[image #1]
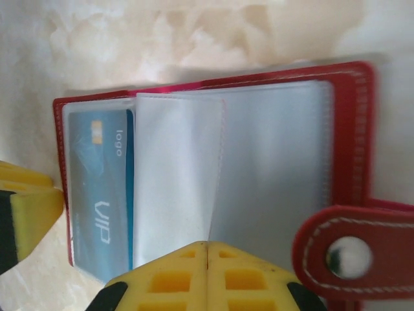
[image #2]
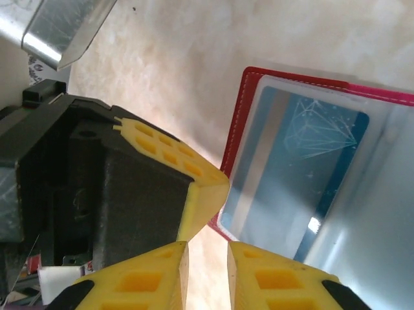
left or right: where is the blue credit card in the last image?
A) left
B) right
B) right
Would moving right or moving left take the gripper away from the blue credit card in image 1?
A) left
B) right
B) right
